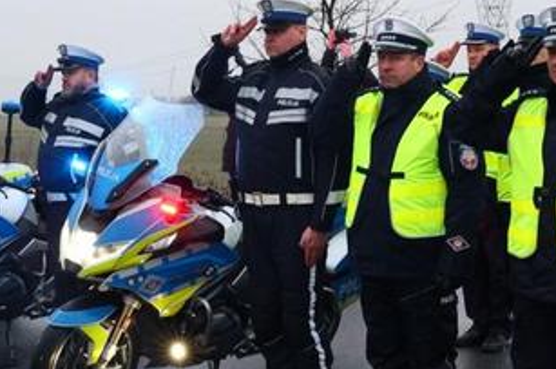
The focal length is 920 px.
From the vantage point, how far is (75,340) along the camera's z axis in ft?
15.8

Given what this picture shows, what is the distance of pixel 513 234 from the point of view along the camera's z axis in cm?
361

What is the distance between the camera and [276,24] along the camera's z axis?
4.67 m

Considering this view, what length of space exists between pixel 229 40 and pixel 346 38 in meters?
0.64

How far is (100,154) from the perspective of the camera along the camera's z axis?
5.13 m

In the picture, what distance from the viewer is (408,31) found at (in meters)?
4.13

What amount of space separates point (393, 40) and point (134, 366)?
2.31m

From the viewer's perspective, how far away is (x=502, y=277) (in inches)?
245

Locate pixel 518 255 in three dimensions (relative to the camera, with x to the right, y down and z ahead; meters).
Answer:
(0.94, 0.28, 3.57)

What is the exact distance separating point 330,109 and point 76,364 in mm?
1936

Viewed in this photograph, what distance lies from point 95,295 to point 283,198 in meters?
1.17

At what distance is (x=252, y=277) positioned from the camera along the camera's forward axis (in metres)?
4.81

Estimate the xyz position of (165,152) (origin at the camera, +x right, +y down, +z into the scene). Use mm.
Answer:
(-631, -179, 5147)

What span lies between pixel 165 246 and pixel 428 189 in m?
1.53

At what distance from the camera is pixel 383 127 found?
13.6ft

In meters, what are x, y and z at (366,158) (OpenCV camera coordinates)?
(0.41, -0.12, 4.18)

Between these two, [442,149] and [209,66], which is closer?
[442,149]

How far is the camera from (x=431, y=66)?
244 inches

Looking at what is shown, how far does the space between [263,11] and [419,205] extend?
1350mm

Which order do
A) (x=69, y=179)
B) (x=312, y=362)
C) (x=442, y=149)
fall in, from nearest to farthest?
(x=442, y=149) < (x=312, y=362) < (x=69, y=179)

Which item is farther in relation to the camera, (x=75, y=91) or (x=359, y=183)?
(x=75, y=91)

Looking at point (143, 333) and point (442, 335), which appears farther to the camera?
point (143, 333)

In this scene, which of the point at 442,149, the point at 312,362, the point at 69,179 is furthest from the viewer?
the point at 69,179
